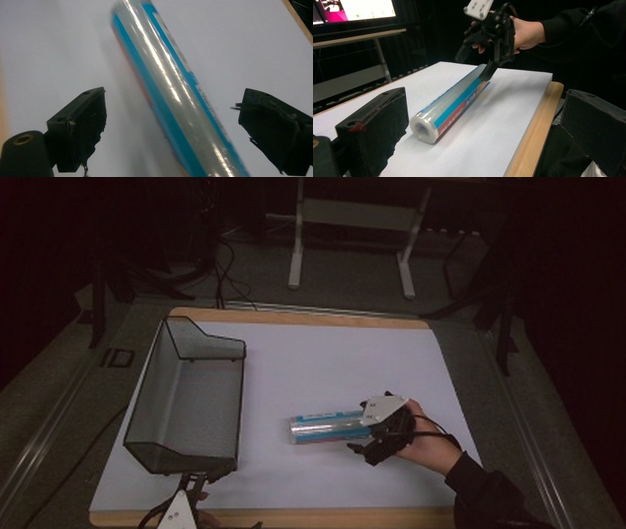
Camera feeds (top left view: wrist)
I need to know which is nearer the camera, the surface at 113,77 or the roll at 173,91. the roll at 173,91
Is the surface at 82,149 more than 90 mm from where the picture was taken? no
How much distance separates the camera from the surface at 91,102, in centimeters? roughly 6.8 cm
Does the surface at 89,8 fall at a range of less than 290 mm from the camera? yes
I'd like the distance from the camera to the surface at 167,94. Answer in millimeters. roughly 151 mm
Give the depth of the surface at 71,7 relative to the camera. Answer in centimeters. roughly 21.5 cm
